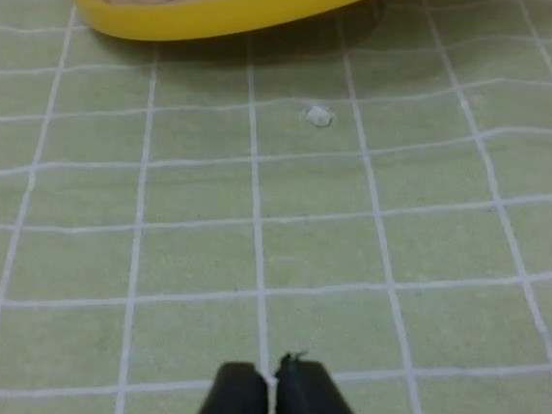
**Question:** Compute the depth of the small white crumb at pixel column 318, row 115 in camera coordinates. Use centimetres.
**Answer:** 39.3 centimetres.

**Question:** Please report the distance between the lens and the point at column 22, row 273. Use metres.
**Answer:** 0.322 metres.

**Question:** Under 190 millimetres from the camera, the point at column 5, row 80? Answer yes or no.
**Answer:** No.

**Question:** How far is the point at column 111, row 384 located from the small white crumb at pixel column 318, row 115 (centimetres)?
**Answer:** 16.4 centimetres.

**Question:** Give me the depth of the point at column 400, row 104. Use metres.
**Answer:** 0.398 metres.

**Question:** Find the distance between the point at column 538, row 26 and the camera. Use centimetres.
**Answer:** 44.4 centimetres.

